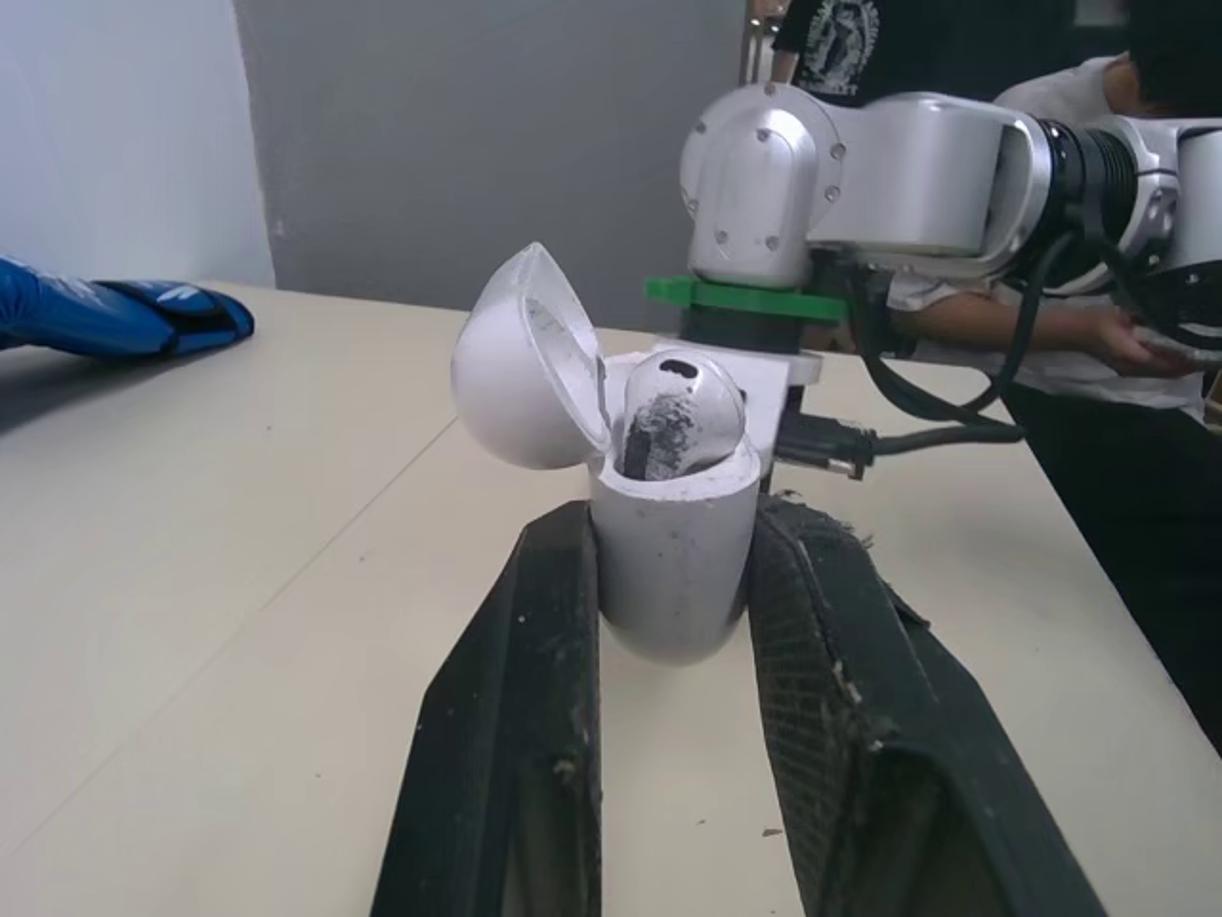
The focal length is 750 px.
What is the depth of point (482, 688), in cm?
6.4
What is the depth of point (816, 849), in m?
0.067
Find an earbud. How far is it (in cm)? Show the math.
Position in the image: (684, 419)
Edges: (625, 415), (743, 415)
Size in the image = 743 - 625 = 118 px
Physical size ~ 1.4 cm
Depth = focal length * physical size / size in the image = 750 * 1.4 / 118 = 8.9 cm
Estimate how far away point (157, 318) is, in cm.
49.6
